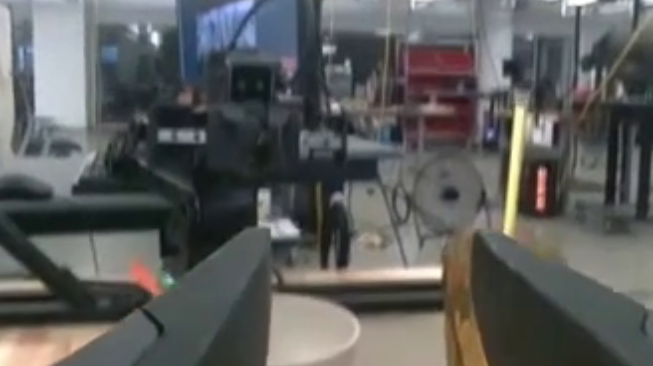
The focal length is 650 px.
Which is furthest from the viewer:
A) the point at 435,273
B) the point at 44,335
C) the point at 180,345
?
the point at 435,273

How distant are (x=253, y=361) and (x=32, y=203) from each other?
105.0 centimetres

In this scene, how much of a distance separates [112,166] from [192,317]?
0.934 m

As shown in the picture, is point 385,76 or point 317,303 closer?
point 317,303

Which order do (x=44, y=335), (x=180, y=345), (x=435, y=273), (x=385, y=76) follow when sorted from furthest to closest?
(x=385, y=76) > (x=435, y=273) > (x=44, y=335) > (x=180, y=345)

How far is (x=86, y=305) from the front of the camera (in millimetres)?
724

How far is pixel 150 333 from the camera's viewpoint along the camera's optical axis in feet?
0.230

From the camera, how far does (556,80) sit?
212.48 inches

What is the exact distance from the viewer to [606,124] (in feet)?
16.291

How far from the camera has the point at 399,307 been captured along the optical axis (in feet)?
2.617

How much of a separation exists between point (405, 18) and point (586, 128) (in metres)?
1.662

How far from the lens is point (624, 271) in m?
3.821

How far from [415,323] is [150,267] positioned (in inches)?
13.66

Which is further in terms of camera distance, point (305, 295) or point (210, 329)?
point (305, 295)

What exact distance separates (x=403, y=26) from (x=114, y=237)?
4.511 metres

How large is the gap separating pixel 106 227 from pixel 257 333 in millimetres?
1042

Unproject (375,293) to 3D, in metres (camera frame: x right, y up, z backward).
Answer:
(0.060, -0.136, -0.822)

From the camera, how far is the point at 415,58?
5353 millimetres

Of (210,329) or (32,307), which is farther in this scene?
(32,307)

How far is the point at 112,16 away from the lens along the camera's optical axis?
190.33 inches

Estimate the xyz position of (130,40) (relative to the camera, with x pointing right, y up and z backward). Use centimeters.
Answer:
(-144.4, 104.7, -469.8)

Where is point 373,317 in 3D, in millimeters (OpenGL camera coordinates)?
(54, -156, -774)

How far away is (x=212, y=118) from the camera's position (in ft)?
1.865
